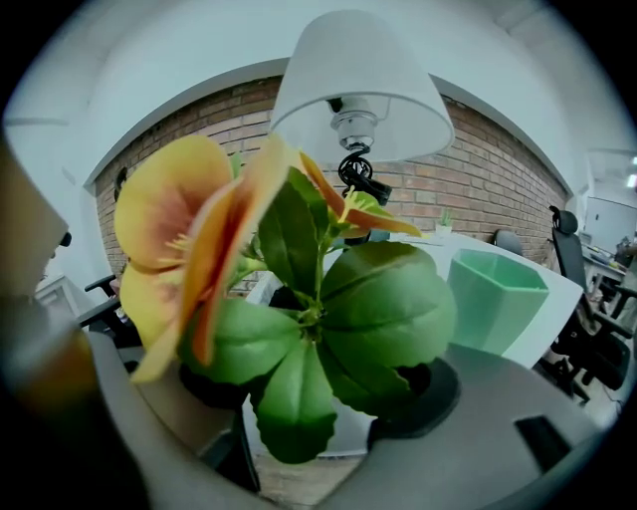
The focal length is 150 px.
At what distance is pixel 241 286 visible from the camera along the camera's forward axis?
73.9 cm

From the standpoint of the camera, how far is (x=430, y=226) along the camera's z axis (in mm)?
612

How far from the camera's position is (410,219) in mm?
607

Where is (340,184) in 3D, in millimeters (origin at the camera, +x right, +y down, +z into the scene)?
(99, -277, 573)

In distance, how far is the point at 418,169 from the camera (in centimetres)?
53.5

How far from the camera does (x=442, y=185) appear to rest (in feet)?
1.798

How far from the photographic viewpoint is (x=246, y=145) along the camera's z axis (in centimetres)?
52.4

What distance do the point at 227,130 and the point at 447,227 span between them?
1.017 metres

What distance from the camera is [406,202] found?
1.918 feet

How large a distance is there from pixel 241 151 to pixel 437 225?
0.883 metres

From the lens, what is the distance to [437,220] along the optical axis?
1.974 feet

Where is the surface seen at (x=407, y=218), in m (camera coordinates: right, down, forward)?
(0.407, -0.157, 0.607)

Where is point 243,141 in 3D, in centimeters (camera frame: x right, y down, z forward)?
(-30.7, -47.3, 51.8)

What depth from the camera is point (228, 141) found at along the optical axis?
516 mm
